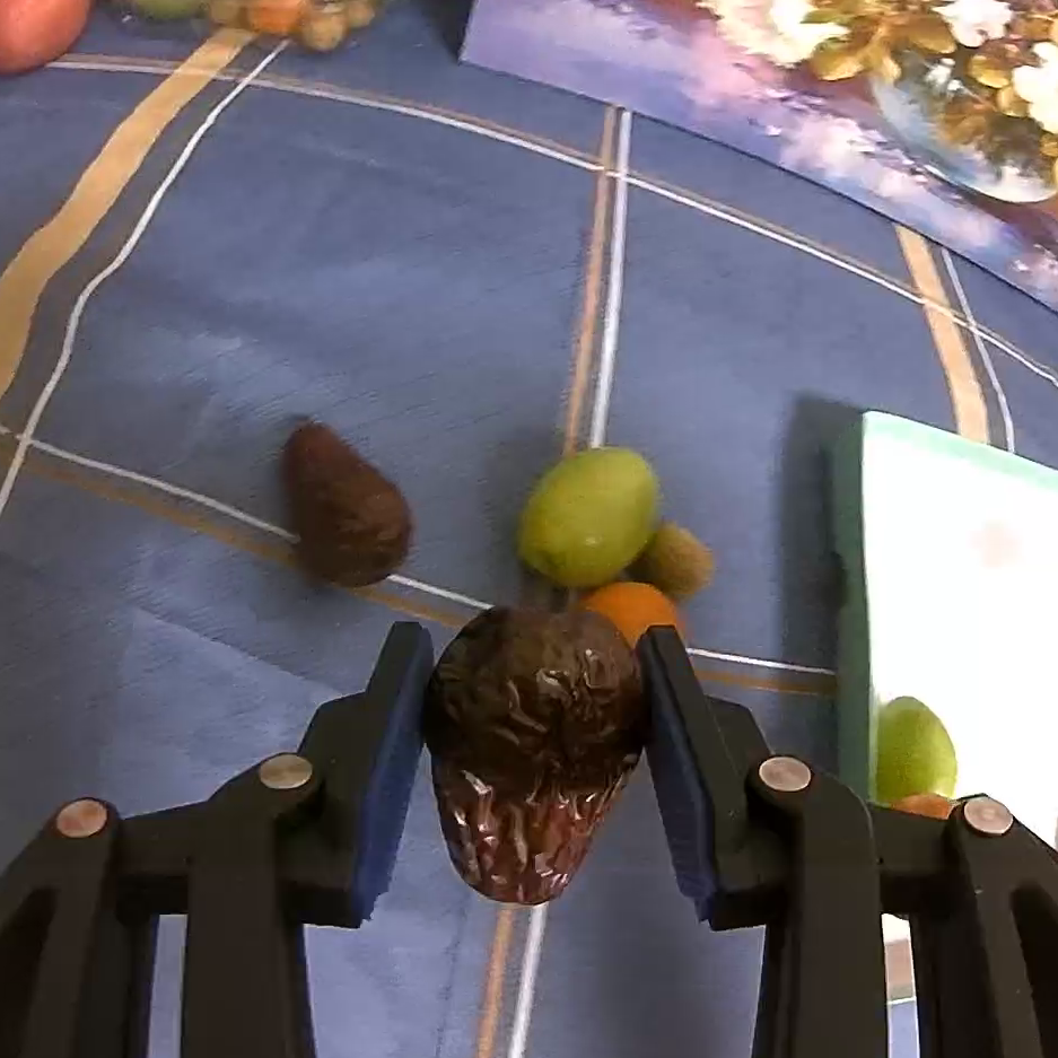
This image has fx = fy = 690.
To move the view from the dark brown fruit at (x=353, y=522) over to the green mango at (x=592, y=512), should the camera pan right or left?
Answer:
right
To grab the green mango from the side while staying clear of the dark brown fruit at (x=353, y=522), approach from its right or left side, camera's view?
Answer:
right
